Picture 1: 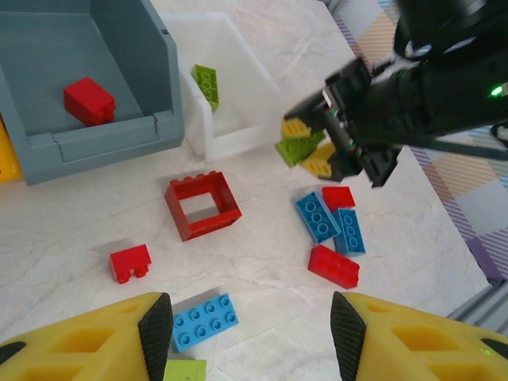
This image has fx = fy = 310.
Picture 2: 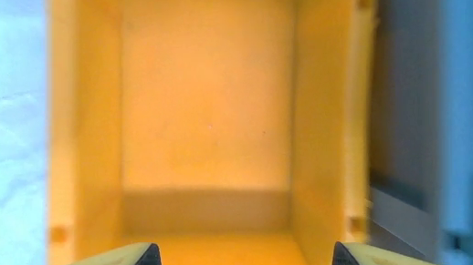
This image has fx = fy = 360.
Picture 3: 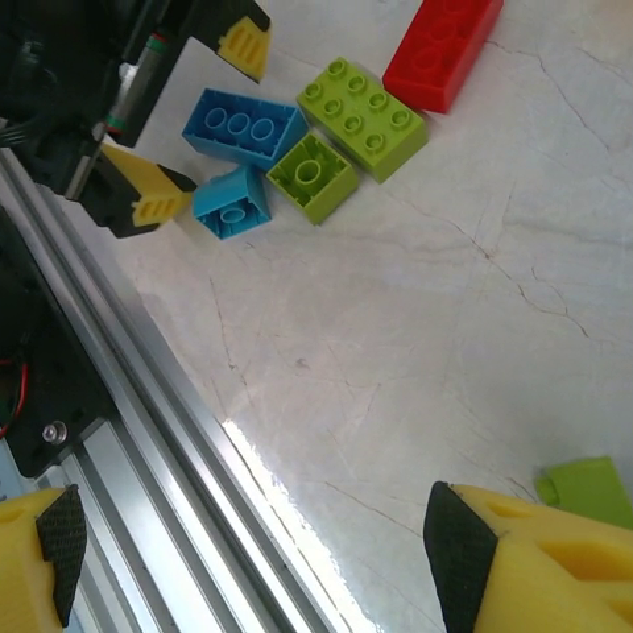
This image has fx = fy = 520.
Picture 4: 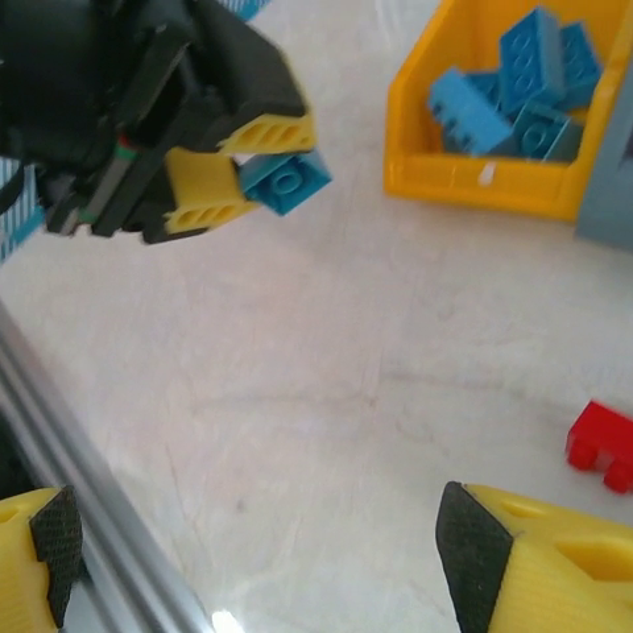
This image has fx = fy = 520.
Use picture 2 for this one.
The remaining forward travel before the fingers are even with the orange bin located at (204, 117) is 12.1 cm.
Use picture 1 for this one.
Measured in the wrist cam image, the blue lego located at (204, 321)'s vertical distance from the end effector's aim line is 16.5 cm down.
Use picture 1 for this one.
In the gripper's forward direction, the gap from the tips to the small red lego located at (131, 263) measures 15.1 cm.
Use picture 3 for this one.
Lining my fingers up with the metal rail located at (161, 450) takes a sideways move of 4.7 cm to the left.
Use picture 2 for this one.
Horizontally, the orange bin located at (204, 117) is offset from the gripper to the left.
